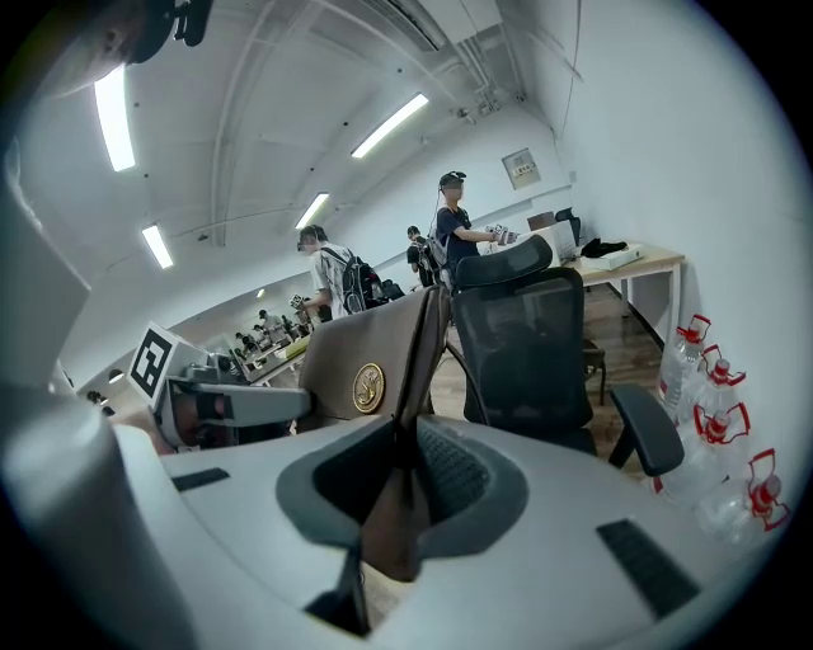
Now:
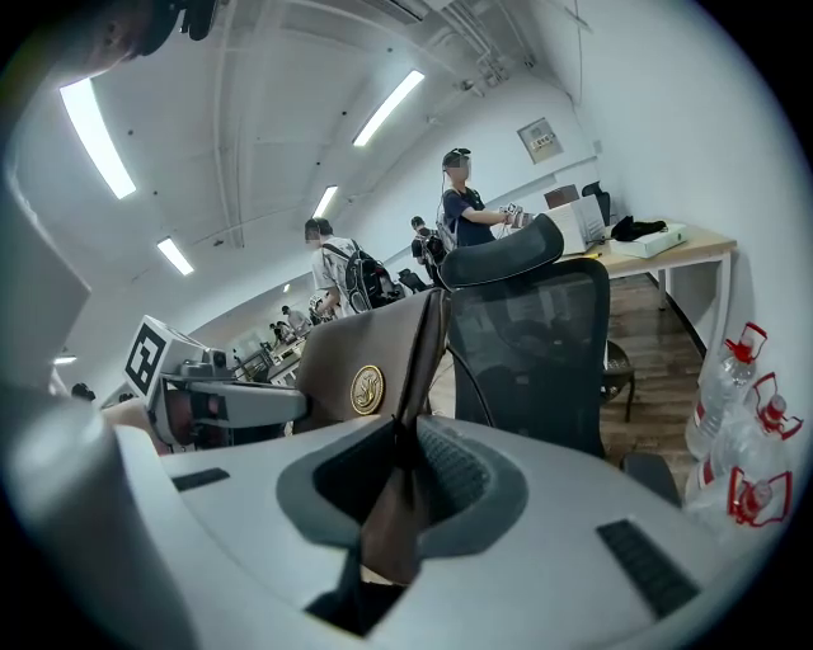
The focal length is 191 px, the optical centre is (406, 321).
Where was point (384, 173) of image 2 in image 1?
[373, 186]
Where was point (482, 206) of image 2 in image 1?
[469, 225]
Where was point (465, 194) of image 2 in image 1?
[457, 213]
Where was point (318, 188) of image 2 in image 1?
[307, 194]
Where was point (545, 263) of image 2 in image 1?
[539, 269]
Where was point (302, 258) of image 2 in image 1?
[285, 263]
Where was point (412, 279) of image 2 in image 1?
[392, 290]
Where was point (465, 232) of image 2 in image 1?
[453, 248]
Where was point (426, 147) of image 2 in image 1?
[415, 166]
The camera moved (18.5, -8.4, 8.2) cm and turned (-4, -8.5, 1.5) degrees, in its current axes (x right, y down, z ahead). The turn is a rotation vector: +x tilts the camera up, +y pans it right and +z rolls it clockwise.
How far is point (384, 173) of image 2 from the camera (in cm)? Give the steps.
Same point in image 1: (373, 186)
Lens distortion: too large to triangulate
Depth by eye ~ 336.8 cm
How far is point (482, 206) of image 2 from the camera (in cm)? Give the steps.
Same point in image 1: (469, 225)
Lens distortion: too large to triangulate
Depth by eye ~ 151.1 cm
